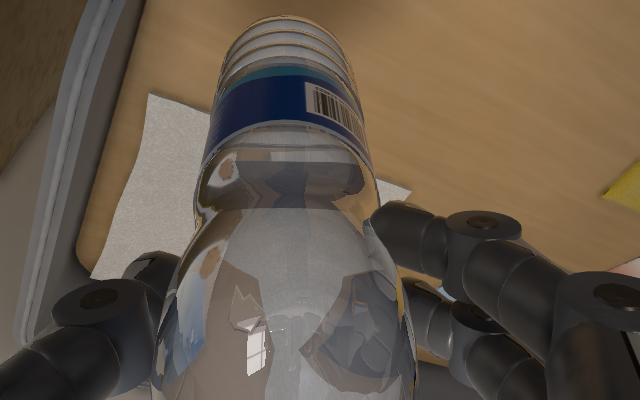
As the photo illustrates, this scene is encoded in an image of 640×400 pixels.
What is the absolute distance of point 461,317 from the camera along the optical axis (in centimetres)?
11.0

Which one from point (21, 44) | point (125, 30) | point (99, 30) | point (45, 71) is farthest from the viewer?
point (45, 71)

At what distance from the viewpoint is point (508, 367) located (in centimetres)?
9.6

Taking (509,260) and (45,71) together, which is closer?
(509,260)

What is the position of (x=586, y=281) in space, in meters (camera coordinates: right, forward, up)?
(0.044, 0.078, -0.013)

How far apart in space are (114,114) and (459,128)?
0.353 m

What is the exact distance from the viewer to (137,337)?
0.325ft

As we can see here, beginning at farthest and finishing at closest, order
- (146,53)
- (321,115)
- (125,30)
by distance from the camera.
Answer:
1. (146,53)
2. (125,30)
3. (321,115)

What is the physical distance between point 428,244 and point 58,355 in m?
0.077

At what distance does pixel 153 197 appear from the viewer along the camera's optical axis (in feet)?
1.761

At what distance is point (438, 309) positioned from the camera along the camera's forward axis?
11.6 centimetres

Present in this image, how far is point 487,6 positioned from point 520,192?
24.1 cm

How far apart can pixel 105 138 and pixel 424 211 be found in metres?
0.472

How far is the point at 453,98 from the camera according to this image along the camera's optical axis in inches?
18.63

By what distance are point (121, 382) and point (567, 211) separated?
60.7 centimetres

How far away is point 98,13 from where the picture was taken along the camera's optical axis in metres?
0.301

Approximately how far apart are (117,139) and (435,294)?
0.444 metres

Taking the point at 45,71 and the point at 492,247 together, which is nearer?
the point at 492,247

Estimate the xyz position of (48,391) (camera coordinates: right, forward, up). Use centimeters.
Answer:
(-4.7, 8.1, -3.3)

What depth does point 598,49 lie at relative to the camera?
44.5 centimetres

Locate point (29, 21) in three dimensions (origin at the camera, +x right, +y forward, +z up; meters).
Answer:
(-0.363, 0.587, 0.223)

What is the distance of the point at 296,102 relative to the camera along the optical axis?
0.457ft

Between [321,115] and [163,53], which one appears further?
[163,53]
